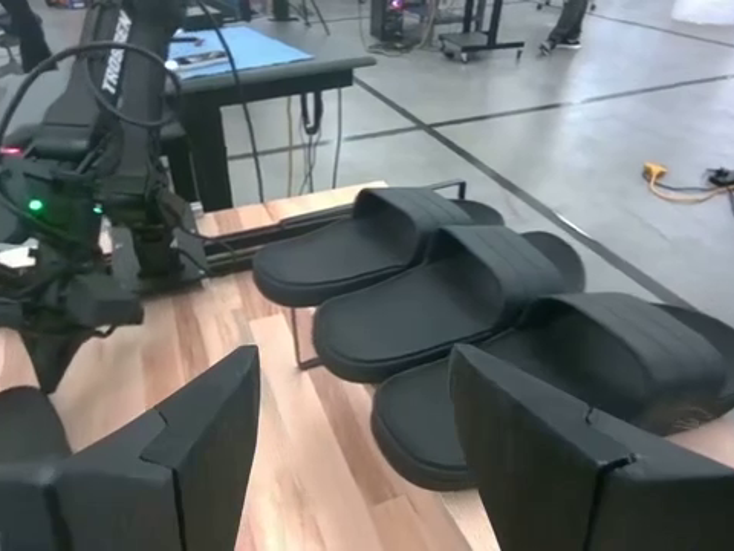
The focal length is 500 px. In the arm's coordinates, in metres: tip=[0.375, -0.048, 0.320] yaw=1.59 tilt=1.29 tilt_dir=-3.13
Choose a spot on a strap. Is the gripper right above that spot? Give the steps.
Strap: at (526, 274)
Spot straight below the gripper: below the picture
Error right in the picture ~ 0.143 m
Error up in the picture ~ 0.206 m
Picture right, in the arm's axes = (cos(yaw), sin(yaw)) = (cos(1.59), sin(1.59)) = (-0.019, 1.000)
Picture up, in the arm's axes = (-sin(yaw), cos(yaw)) = (-1.000, -0.019)
Move = error right * picture right + error up * picture up = 0.143 * (-0.019, 1.000) + 0.206 * (-1.000, -0.019) = (-0.209, 0.139) m
Target = tip + move = (0.375, -0.048) + (-0.209, 0.139) = (0.166, 0.091) m
Distance to move = sqrt((-0.209)**2 + 0.139**2) = 0.251 m
Lined up (within 0.02 m)? 0.251 >= 0.02, so no
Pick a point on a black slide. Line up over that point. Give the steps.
Black slide: at (323, 265)
Spot straight below the gripper: below the picture
Error right in the picture ~ 0.000 m
Error up in the picture ~ 0.256 m
Picture right, in the arm's axes = (cos(yaw), sin(yaw)) = (cos(1.59), sin(1.59)) = (-0.019, 1.000)
Picture up, in the arm's axes = (-sin(yaw), cos(yaw)) = (-1.000, -0.019)
Move = error right * picture right + error up * picture up = 0.000 * (-0.019, 1.000) + 0.256 * (-1.000, -0.019) = (-0.256, -0.005) m
Target = tip + move = (0.375, -0.048) + (-0.256, -0.005) = (0.119, -0.053) m
Distance to move = sqrt((-0.256)**2 + (-0.005)**2) = 0.256 m
Lined up already (within 0.02 m)? 0.256 >= 0.02, so no
